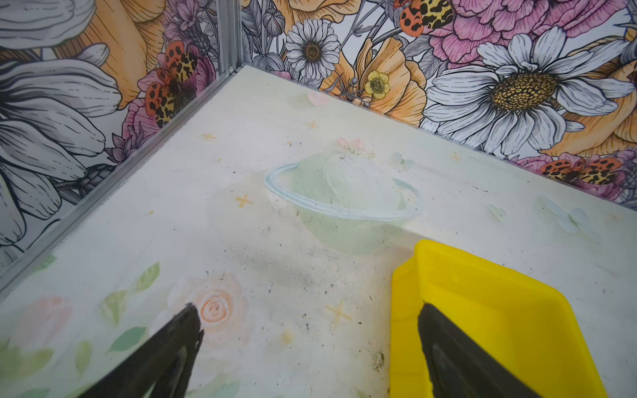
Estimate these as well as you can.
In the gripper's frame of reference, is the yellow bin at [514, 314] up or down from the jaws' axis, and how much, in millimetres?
Go 165 millimeters down.
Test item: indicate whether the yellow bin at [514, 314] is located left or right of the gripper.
From what I can see, right.
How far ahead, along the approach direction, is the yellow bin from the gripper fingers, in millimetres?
Estimated 122 millimeters.
